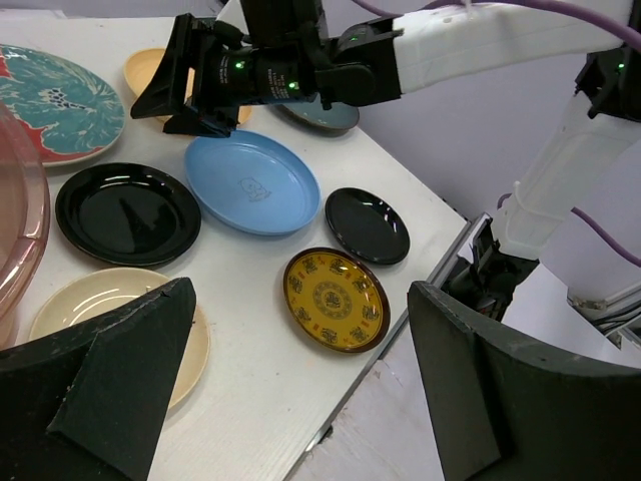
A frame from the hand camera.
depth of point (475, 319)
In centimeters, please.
10.1 cm

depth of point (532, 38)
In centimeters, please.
32.4 cm

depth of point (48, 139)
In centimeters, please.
46.0 cm

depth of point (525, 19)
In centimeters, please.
31.5 cm

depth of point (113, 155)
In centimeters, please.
49.8 cm

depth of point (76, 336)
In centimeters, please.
9.0 cm

